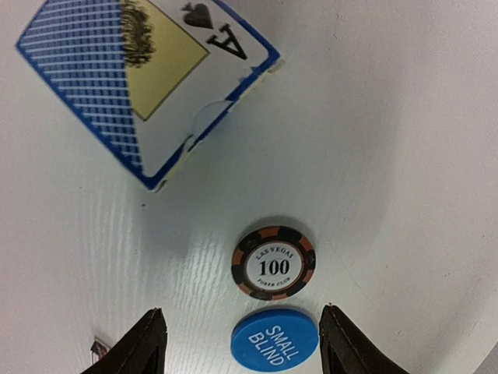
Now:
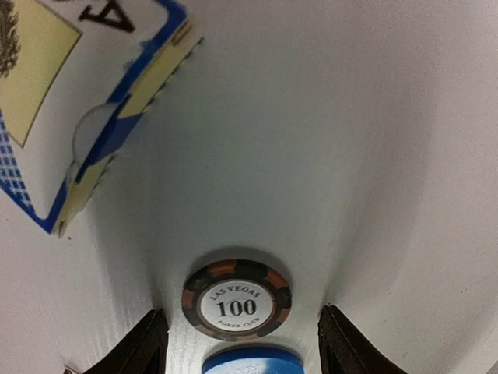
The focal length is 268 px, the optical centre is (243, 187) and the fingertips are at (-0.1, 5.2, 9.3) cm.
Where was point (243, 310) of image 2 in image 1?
[278, 269]
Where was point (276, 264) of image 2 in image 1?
[308, 232]
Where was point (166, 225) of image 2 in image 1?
[231, 196]
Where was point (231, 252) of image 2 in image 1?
[276, 220]
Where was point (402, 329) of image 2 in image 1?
[397, 304]
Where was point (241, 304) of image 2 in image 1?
[278, 264]
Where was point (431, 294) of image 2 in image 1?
[421, 274]
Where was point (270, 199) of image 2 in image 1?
[307, 181]
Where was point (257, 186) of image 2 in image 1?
[299, 171]
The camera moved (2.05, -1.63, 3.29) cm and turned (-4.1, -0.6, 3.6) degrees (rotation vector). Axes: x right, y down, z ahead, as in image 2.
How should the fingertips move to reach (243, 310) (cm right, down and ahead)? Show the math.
In image 1: (278, 269)
Lens distortion: too large to triangulate
Depth by eye ~ 9.2 cm
Right of the camera ~ 0.0 cm
Down from the camera ~ 4.5 cm
Offset = (right, down, depth) - fingertips = (0.0, 4.5, 9.2) - (-0.1, 5.2, 9.3) = (0.1, -0.7, -0.1) cm
Is that point where the fingertips would close? yes
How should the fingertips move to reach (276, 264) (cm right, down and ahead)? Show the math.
In image 1: (308, 232)
Lens distortion: small
With the camera's turn undone = (308, 232) rotated by (4.1, 0.6, -3.6) degrees = (312, 208)
Parallax in y = 208 - 264 = -56 px
Pixels from centre = 208 - 187 = 21 px
Depth = (focal length * move down - pixels from centre * move ahead) / parallax = (268 * (-1.63) - 21 * 3.29) / (-56) = (-436.84 - 69.09) / (-56) = -505.93 / (-56) = 9.0 cm
Right of the camera = (x - centre x) * depth / focal length = (276 - 243) * 9.0 / 268 = 1.1 cm
Down from the camera = (y - centre y) * depth / focal length = (264 - 187) * 9.0 / 268 = 2.6 cm
Offset = (right, down, depth) - fingertips = (1.1, 2.6, 9.0) - (-0.1, 5.2, 9.3) = (1.2, -2.6, -0.3) cm
Is that point where the fingertips would close? no
